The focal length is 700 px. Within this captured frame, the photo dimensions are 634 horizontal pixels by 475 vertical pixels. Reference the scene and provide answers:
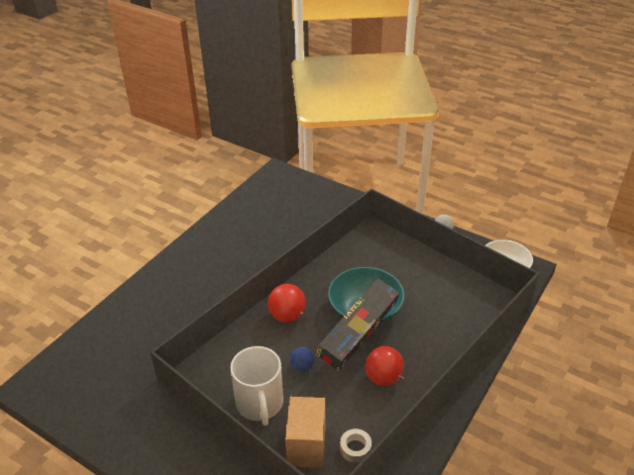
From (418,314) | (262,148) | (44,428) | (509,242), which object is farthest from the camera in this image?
(262,148)

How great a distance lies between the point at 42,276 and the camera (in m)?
2.296

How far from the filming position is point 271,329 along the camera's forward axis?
4.320 feet

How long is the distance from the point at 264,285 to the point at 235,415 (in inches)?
10.84

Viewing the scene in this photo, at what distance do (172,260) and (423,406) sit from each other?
619mm

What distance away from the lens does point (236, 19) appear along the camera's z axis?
8.097 ft

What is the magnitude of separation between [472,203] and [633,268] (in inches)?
22.94

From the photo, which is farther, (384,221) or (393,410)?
(384,221)

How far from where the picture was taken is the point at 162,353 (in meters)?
1.208

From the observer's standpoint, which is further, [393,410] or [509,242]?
[509,242]

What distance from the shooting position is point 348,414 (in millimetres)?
1174

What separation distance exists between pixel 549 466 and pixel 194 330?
40.76 inches

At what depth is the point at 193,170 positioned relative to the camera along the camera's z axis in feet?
8.955

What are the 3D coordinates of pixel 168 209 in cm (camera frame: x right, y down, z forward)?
(-53.6, -10.2, 255.2)

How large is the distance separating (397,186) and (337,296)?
53.17 inches

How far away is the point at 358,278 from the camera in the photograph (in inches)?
54.32

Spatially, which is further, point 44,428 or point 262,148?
point 262,148

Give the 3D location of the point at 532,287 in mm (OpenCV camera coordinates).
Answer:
(405, 94, 1325)

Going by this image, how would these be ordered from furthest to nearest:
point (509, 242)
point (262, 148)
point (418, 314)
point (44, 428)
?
point (262, 148)
point (509, 242)
point (418, 314)
point (44, 428)

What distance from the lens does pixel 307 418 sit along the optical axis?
107.9 centimetres

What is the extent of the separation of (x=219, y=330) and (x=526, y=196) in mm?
1625

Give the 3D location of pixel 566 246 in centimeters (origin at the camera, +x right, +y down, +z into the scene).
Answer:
(84.0, 3.2, 237.7)

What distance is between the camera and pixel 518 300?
4.229 ft
